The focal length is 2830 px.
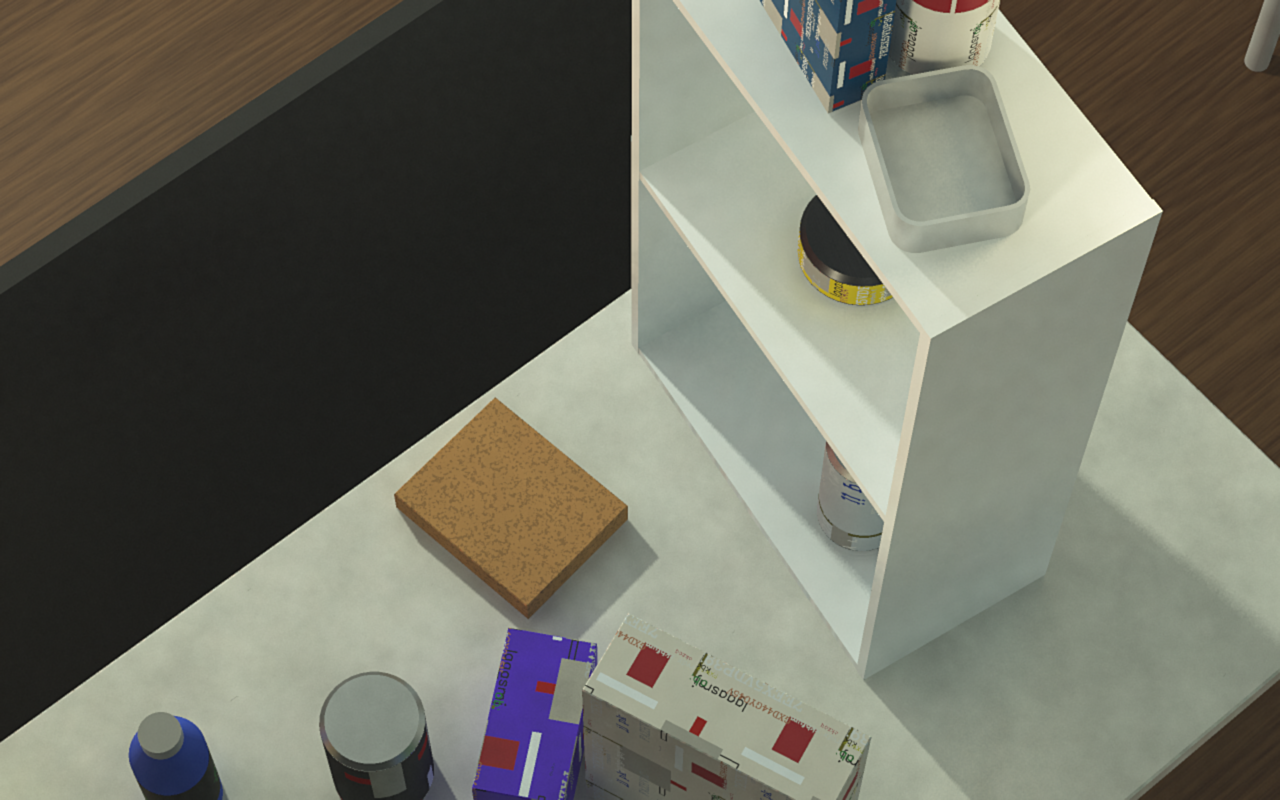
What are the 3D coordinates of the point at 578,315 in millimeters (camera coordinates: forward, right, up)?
(2854, -62, 85)

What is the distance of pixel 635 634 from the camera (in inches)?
74.66

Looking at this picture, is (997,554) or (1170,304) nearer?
(997,554)

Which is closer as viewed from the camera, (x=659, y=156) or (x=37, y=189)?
(x=659, y=156)

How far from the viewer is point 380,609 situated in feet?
6.985

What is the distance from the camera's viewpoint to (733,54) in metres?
1.721

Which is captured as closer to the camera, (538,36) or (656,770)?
(656,770)

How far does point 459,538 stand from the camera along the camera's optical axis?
2129mm

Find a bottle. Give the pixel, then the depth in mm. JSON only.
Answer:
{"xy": [173, 760], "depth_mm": 1958}

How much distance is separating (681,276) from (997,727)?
0.415 metres

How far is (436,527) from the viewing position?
2.133 m

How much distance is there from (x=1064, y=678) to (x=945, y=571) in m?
0.168

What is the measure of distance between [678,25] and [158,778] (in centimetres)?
63.2

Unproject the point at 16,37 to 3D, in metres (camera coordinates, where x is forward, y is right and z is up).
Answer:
(3.242, -0.714, 0.415)

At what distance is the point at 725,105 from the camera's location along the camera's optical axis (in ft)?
6.499

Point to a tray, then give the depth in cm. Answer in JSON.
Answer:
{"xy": [943, 158], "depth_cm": 168.3}

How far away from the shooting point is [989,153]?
1.685 meters

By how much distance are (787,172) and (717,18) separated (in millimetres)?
273

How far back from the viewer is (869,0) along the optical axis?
1611 mm
